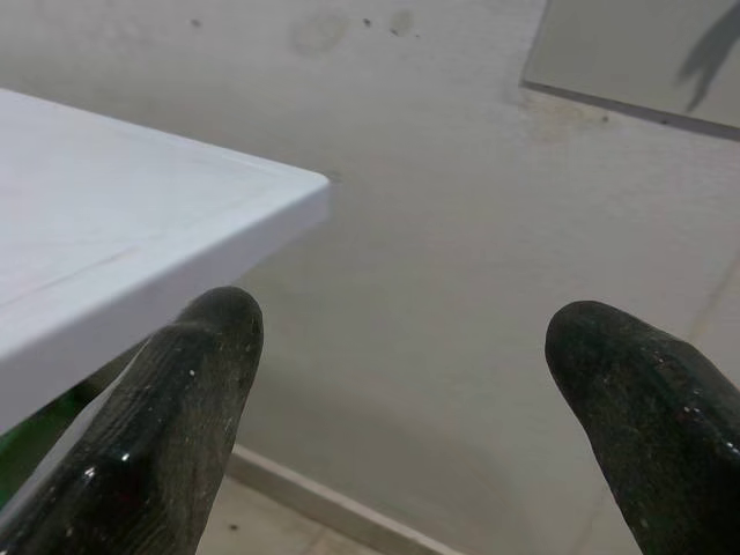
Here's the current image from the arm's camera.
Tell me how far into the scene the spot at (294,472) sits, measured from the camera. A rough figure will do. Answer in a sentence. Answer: The spot at (294,472) has a depth from the camera of 886 mm.
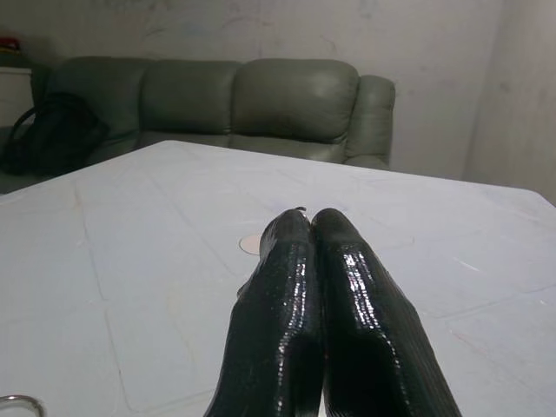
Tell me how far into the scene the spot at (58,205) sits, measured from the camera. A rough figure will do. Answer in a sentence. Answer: The spot at (58,205) has a depth from the camera of 463 mm.
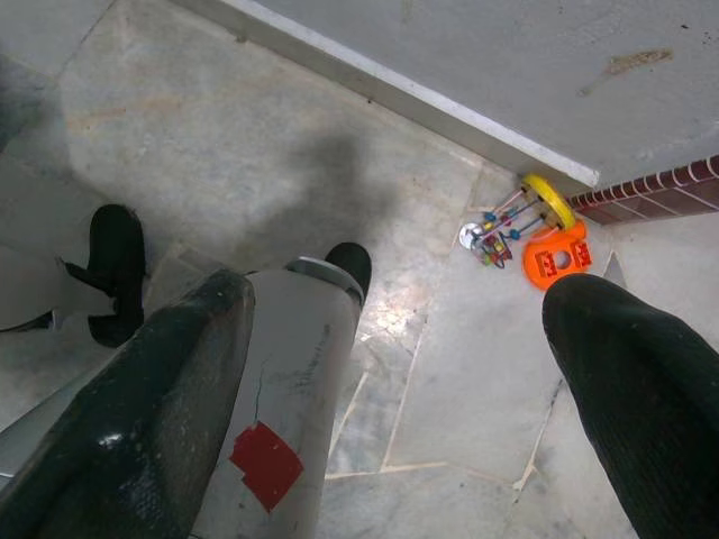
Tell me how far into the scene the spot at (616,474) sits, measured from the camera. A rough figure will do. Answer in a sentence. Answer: The spot at (616,474) has a depth from the camera of 76 mm.
